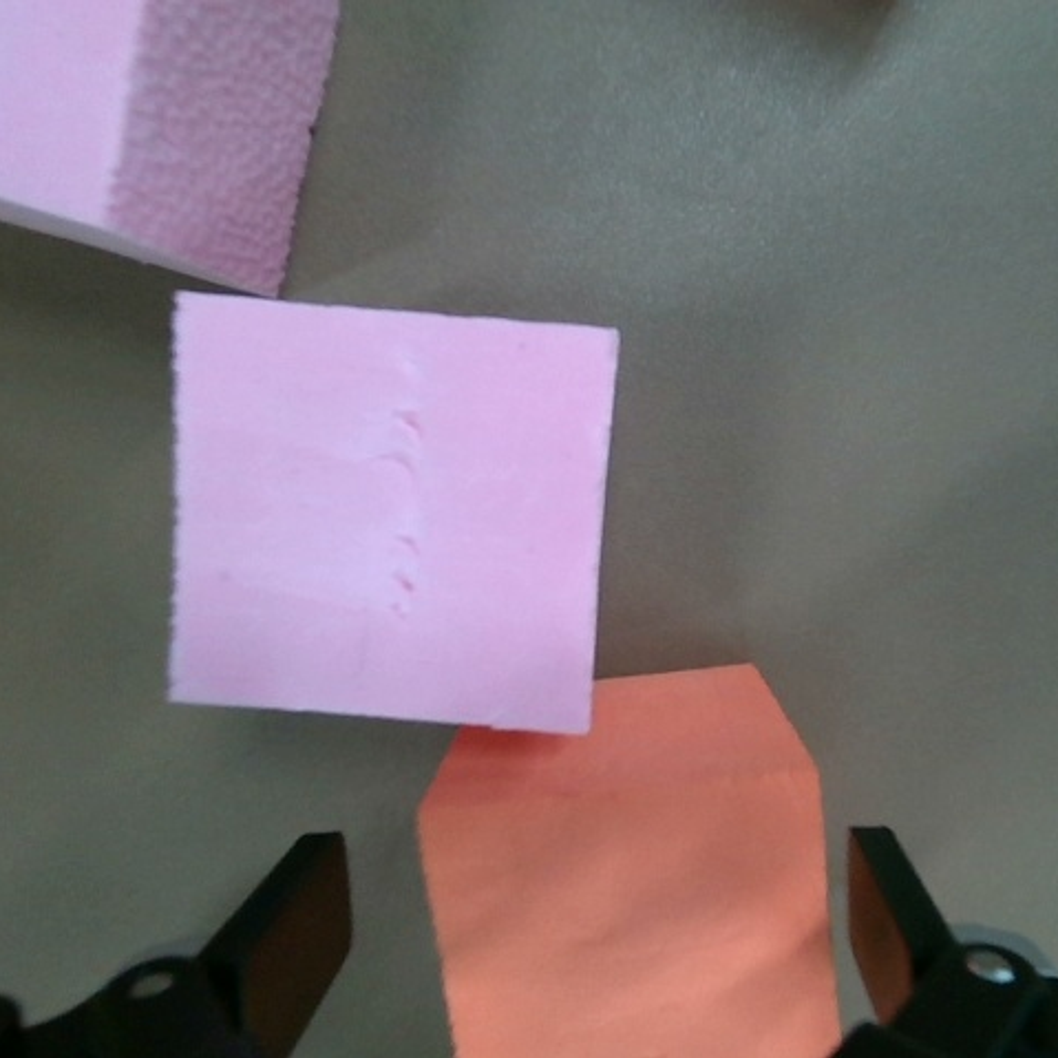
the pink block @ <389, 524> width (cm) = 6.1
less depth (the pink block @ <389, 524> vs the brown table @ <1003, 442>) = pink block
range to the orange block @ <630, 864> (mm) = 128
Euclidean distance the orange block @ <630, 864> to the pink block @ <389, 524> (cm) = 6.2
